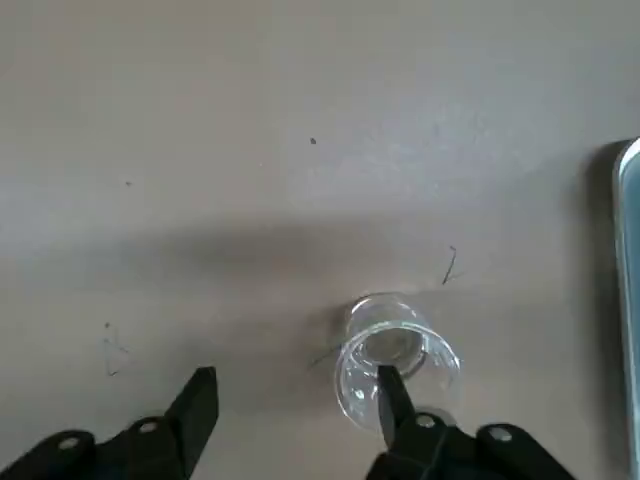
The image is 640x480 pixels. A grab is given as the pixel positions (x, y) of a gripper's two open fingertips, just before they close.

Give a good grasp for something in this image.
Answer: [[349, 299], [401, 381]]

